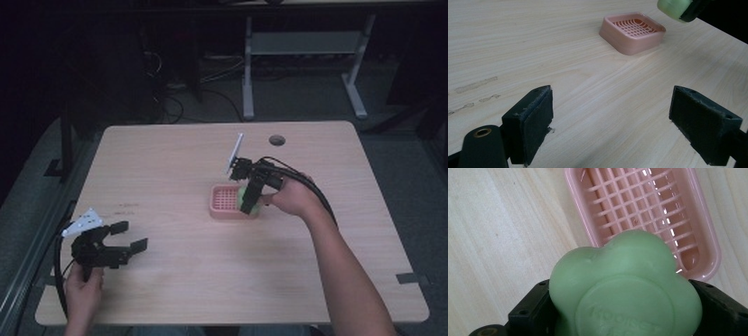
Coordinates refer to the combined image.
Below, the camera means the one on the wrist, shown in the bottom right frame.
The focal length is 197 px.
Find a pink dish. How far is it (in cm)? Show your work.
Position in the image: (647, 214)
Opposite edges: (584, 224), (711, 224)
Size in pixels = 711 − 584 = 127 px
Real size ≈ 8.8 cm
Depth = focal length × real size ÷ size in pixels = 197 × 8.8 ÷ 127 = 13.7 cm
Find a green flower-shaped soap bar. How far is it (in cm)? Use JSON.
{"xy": [624, 313], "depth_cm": 7.0}
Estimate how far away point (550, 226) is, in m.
0.17
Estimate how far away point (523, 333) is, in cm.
6.6
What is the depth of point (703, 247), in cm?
14.4
